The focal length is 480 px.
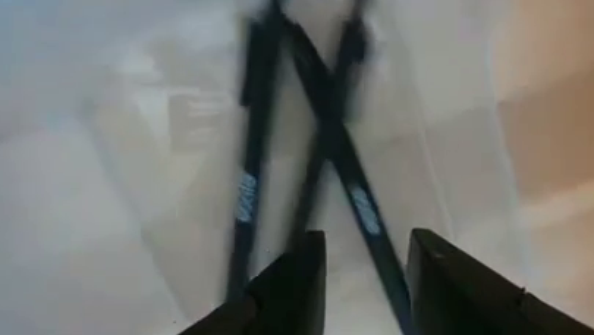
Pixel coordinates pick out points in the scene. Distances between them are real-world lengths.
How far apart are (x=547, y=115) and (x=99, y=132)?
0.567 feet

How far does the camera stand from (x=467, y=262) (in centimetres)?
8.3

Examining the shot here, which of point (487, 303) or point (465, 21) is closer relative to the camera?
point (487, 303)

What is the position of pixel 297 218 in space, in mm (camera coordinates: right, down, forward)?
(0, 20, 190)

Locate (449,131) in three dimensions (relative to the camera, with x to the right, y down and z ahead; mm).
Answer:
(60, -14, 184)

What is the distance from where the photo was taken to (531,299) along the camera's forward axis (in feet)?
0.223

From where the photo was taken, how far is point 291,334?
61 millimetres

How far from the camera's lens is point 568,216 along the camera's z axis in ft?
0.645

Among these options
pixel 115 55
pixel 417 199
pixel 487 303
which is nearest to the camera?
pixel 487 303

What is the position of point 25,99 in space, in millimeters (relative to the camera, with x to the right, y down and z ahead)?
(-97, -24, 174)

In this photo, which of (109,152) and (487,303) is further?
(109,152)

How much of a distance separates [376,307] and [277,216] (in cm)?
6.0

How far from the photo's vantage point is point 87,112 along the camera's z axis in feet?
0.576

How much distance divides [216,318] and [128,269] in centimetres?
14.2

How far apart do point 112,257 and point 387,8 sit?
0.143m

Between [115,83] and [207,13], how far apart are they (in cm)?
4.1

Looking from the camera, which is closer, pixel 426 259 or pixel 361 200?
pixel 426 259

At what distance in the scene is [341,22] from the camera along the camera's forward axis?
17.0 cm

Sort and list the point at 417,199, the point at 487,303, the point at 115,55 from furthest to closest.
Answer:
the point at 417,199 > the point at 115,55 > the point at 487,303

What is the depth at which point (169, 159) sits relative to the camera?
182 millimetres

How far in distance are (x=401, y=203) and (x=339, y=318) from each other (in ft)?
0.188

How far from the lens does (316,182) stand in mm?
186

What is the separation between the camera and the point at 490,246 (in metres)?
0.199
